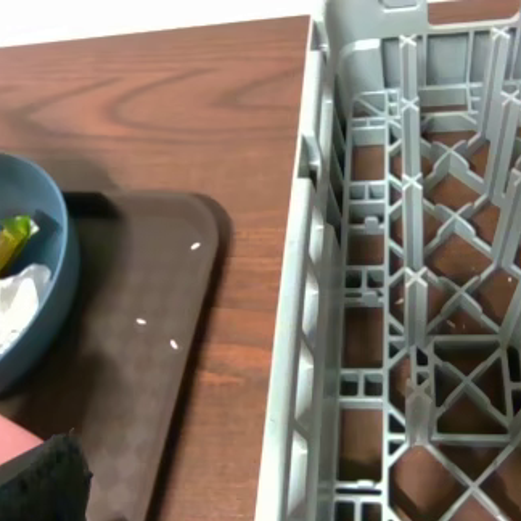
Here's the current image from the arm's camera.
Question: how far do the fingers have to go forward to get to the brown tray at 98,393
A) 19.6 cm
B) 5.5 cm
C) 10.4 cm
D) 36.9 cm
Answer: A

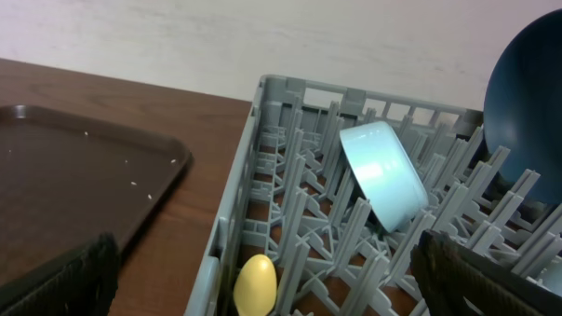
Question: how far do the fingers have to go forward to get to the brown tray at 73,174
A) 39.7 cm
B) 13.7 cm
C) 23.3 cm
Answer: C

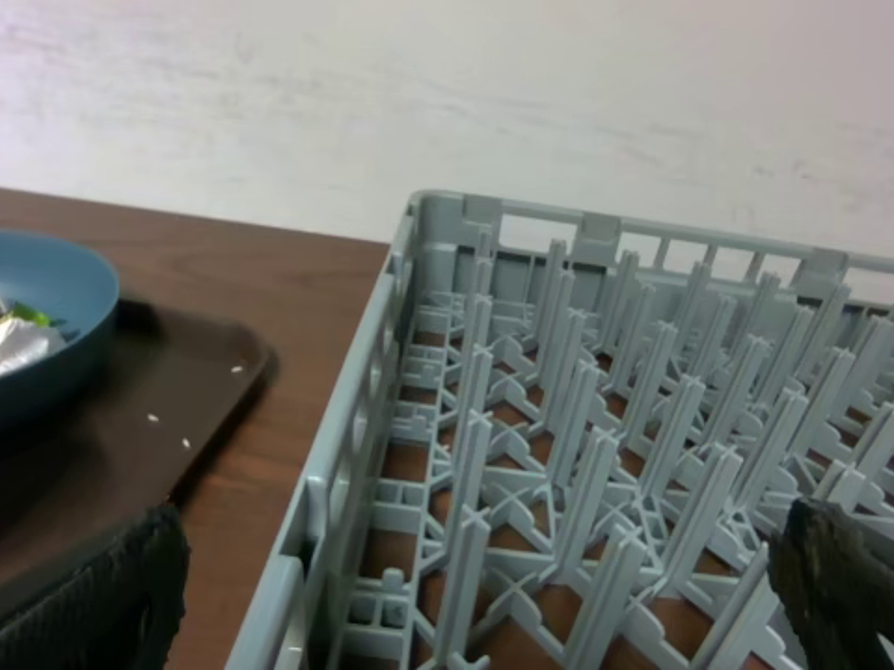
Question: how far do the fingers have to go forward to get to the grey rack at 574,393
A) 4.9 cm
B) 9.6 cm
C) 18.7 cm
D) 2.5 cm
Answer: C

